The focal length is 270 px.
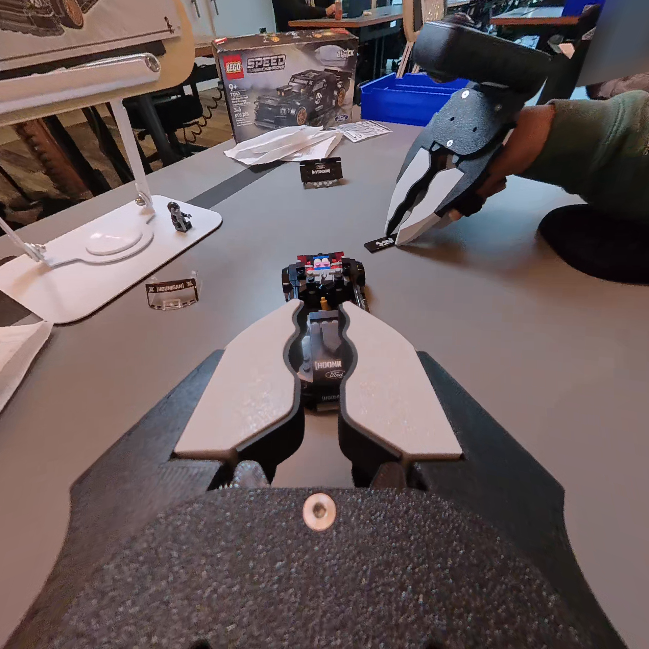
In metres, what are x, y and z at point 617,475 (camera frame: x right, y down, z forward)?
(0.178, 0.091, 0.165)

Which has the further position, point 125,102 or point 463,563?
point 125,102

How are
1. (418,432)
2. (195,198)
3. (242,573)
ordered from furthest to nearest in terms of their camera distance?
(195,198) → (418,432) → (242,573)

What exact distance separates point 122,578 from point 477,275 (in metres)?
0.322

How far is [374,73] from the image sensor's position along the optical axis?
3.341 m

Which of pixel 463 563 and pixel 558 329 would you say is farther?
pixel 558 329

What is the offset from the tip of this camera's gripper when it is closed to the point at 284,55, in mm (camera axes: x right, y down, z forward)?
(-70, -468, 341)

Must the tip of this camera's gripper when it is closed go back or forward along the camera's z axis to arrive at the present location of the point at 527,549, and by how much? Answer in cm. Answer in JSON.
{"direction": "back", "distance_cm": 9.5}

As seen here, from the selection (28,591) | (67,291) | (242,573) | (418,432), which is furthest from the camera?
(67,291)

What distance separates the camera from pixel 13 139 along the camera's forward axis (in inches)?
115.02

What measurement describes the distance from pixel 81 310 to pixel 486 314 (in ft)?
1.272

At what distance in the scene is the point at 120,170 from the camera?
5.358ft

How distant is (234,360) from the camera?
89mm

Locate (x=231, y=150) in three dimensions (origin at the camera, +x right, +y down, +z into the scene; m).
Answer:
(-0.172, -0.323, 0.505)

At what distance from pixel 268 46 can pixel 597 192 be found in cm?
54.1

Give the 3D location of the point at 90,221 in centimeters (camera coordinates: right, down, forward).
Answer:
(-32.1, -14.1, 37.4)

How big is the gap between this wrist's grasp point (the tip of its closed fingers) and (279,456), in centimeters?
8.5

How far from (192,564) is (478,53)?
303mm

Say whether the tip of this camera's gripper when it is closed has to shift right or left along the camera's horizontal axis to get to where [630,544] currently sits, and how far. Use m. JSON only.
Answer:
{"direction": "right", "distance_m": 0.163}

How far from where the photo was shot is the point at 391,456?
0.208ft

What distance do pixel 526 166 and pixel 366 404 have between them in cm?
32.0

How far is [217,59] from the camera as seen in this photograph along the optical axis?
45.9 centimetres

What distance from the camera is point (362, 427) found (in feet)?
0.224

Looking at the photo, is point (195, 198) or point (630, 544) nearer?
point (630, 544)

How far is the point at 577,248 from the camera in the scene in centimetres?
28.5

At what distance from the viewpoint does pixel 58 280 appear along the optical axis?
0.298 meters
